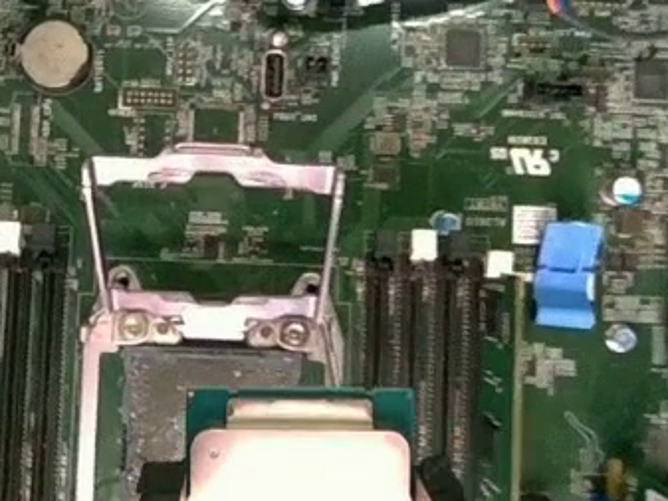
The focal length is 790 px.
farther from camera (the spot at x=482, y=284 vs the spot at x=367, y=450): The spot at x=482, y=284
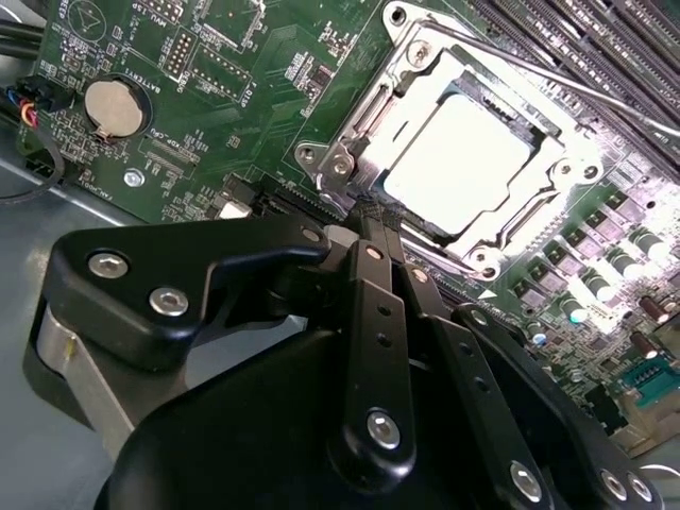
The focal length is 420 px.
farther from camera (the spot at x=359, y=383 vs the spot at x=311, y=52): The spot at x=311, y=52
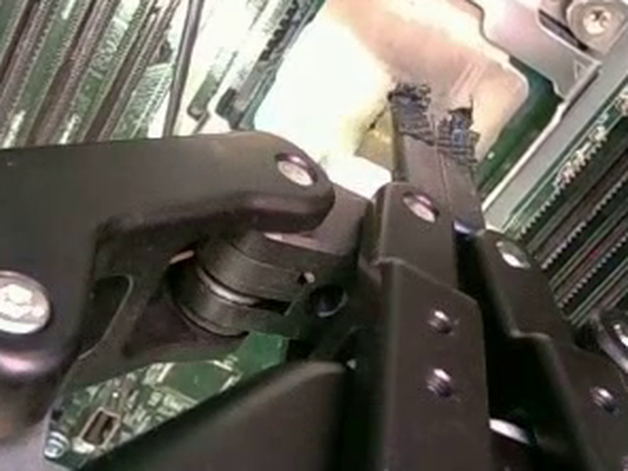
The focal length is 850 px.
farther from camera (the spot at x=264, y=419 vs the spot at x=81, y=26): The spot at x=81, y=26
